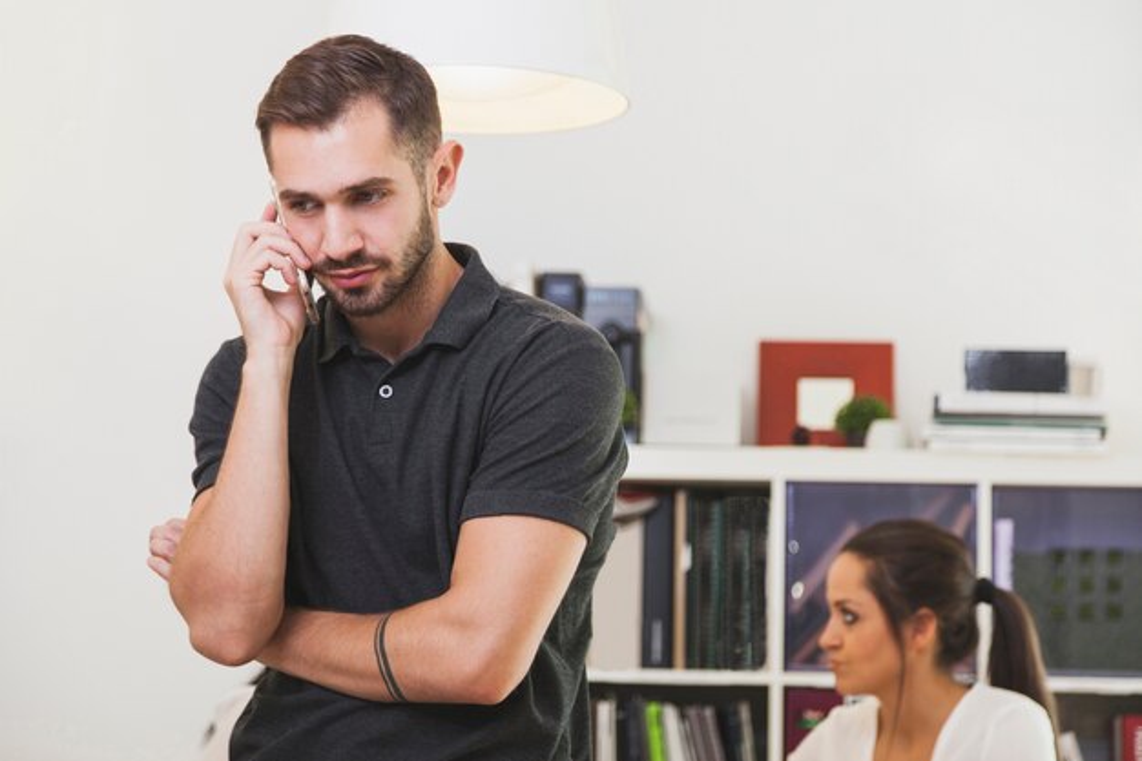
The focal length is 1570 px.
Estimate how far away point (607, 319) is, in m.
3.459
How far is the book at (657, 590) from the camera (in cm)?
334.2
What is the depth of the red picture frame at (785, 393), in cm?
359.2
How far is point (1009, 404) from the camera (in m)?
3.270
